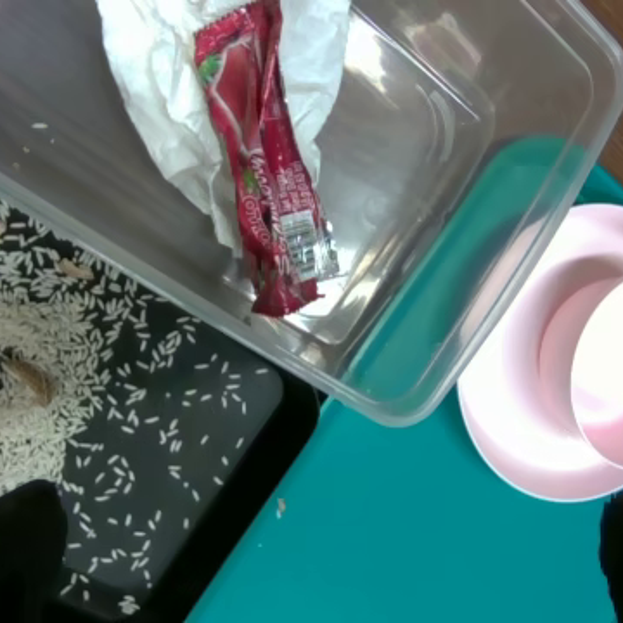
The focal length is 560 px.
What do the fingertips have to move, sideways, up/down and forward/back, to reach the red sauce packet near x=267, y=170 (centimetres)? Answer in JSON. Positive means right and up and forward.
Answer:
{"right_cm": -3.1, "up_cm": 1.8, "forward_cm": 18.6}
Give the two-axis move, ignoring depth, that centers the gripper on the tray near x=405, y=539. Measure in centimetres. Answer in JSON. Use signs: + is right and up.
Answer:
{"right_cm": 4.3, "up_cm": -20.7}
What's the camera's distance to the tray near x=405, y=539 (centimetres)? Answer in JSON.
Answer:
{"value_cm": 34.8}
